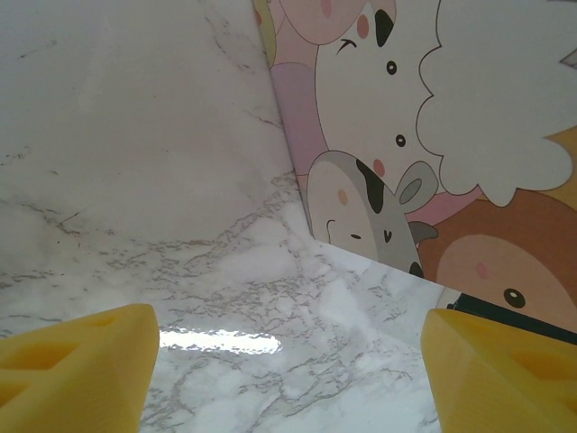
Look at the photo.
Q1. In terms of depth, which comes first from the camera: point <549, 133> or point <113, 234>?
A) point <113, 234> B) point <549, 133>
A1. B) point <549, 133>

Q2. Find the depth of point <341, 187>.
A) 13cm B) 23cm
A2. A) 13cm

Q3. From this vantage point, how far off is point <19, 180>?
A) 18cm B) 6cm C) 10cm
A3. C) 10cm

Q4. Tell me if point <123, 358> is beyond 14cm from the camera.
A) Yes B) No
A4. B) No

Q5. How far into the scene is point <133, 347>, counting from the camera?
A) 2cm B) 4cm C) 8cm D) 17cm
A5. C) 8cm

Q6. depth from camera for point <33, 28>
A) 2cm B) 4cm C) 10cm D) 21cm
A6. C) 10cm

